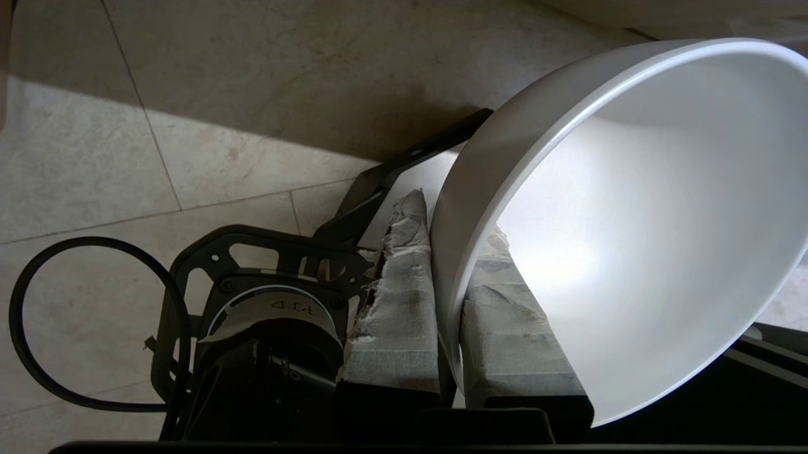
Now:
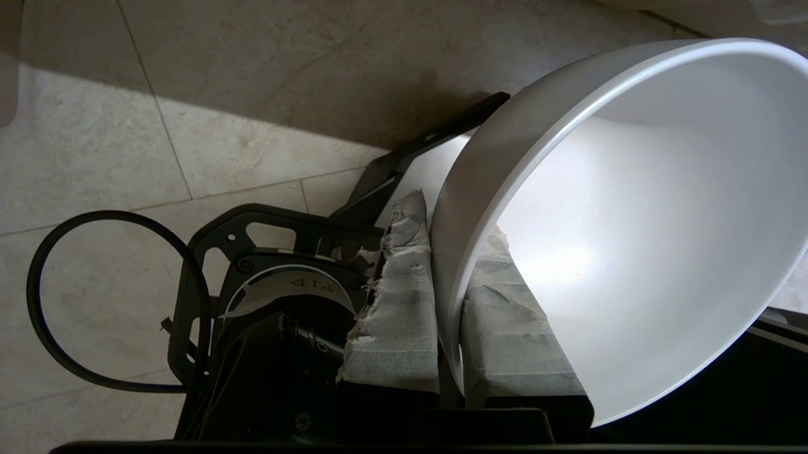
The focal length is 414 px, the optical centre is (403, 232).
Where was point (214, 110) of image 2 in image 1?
[203, 122]
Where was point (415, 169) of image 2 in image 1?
[401, 183]
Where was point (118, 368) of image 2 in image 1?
[106, 378]
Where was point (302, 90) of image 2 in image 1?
[291, 103]
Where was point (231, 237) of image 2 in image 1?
[214, 257]
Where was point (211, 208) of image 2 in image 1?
[201, 219]
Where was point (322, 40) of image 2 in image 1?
[312, 54]
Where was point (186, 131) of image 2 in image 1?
[176, 143]
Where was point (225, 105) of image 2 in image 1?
[214, 118]
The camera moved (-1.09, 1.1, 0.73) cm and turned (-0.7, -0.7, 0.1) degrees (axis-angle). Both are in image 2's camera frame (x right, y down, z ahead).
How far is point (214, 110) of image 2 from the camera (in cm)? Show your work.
In image 1: (203, 122)
Lens distortion: small
With the camera's turn undone = (203, 122) rotated by (0.7, 0.7, -0.1) degrees = (208, 118)
Parallax in y = 118 - 110 = 8 px, too small to triangulate
Estimated depth ≈ 64.7 cm
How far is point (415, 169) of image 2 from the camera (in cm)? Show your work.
In image 1: (401, 183)
Lens distortion: small
With the camera's turn undone = (401, 183) rotated by (0.7, 0.7, -0.1) degrees = (406, 178)
Parallax in x = 406 - 415 = -9 px, too small to triangulate
Estimated depth ≈ 50.5 cm
